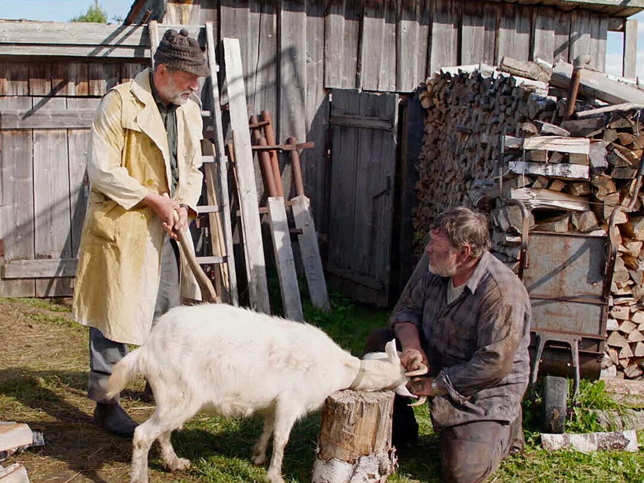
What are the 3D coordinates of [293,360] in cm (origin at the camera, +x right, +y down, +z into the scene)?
(-14, 56, 377)

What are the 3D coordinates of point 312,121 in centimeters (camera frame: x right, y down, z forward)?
(-11, -129, 858)

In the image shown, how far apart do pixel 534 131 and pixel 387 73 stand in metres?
3.46

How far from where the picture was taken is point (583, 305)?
4986mm

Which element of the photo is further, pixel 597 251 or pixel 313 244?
pixel 313 244

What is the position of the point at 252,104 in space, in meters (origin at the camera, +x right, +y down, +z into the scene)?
(-0.73, -1.45, 8.33)

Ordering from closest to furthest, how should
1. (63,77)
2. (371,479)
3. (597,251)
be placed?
(371,479), (597,251), (63,77)

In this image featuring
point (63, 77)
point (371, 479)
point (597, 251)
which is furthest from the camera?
point (63, 77)

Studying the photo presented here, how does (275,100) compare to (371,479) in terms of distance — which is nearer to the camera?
(371,479)

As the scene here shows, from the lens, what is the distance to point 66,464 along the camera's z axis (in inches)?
159

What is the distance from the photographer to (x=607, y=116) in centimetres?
553

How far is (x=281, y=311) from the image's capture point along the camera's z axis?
25.2ft

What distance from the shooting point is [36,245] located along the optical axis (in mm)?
7620

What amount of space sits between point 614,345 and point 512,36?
4785 mm

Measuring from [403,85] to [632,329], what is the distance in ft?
13.9

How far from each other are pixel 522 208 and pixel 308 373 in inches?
77.4

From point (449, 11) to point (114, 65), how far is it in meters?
3.82

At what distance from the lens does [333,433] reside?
3783 millimetres

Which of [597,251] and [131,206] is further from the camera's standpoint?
[597,251]

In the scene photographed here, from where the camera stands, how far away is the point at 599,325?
497 cm

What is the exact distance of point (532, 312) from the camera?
5.04 m

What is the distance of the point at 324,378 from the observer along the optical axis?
12.5 feet

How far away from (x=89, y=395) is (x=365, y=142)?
4653mm
